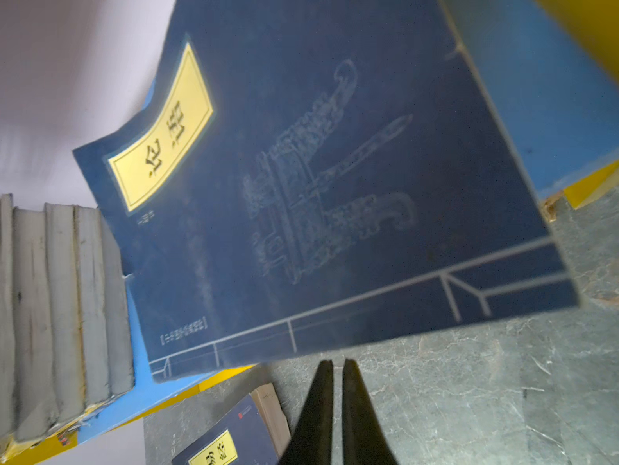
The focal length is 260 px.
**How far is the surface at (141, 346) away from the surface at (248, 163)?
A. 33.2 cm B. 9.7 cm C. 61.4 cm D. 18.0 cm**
D

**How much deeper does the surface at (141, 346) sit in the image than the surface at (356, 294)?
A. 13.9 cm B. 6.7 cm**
A

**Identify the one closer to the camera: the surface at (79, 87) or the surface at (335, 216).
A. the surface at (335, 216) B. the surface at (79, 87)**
A

